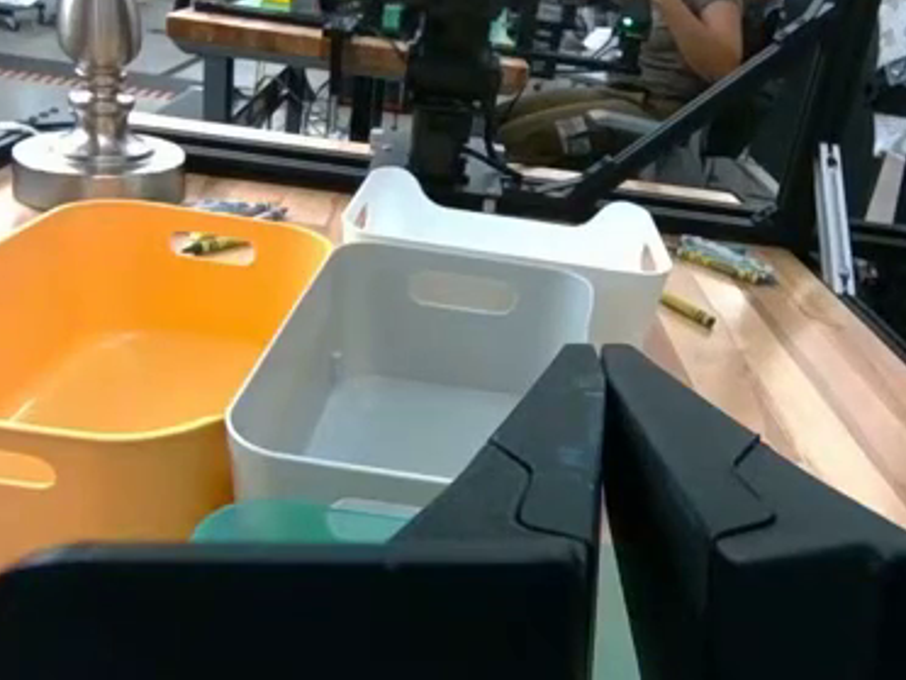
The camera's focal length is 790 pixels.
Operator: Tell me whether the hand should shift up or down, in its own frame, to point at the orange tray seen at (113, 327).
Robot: down
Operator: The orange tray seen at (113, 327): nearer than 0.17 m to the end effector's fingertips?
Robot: no
